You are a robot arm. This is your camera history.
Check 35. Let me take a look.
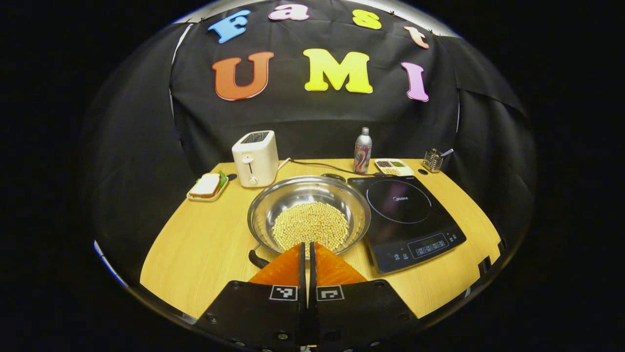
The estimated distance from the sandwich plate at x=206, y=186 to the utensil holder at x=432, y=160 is 909 mm.
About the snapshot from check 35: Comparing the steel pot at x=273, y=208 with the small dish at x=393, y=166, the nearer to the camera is the steel pot.
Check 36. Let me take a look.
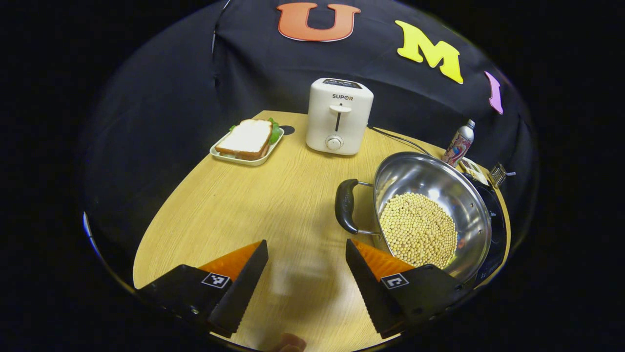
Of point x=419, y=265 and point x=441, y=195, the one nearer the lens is point x=419, y=265.
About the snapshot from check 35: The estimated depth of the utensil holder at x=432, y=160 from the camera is 537 mm.
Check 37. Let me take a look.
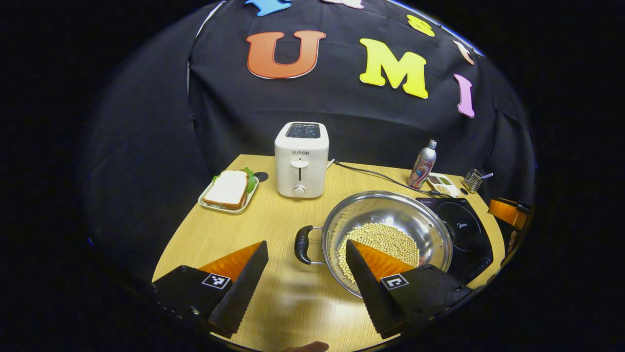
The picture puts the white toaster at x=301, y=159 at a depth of 322 mm.
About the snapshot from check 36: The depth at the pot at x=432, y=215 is 209 mm.
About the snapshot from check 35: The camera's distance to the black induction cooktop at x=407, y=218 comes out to 300 mm.
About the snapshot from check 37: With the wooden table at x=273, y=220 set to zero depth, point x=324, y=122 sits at 267 mm.
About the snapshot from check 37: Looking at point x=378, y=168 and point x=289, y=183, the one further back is point x=378, y=168.
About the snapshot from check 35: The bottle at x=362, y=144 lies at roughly 508 mm from the camera.
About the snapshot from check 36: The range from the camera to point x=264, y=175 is 265 mm.
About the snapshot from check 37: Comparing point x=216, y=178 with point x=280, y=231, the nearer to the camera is point x=280, y=231.
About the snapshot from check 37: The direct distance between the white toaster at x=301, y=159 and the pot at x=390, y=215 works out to 244 mm.
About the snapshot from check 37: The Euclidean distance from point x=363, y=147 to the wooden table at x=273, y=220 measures 520 mm.
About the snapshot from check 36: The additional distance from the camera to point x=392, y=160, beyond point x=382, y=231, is 95 mm.
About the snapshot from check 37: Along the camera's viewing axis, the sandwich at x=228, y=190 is 331 mm out.
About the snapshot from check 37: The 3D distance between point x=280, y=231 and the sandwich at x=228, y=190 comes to 162 mm.
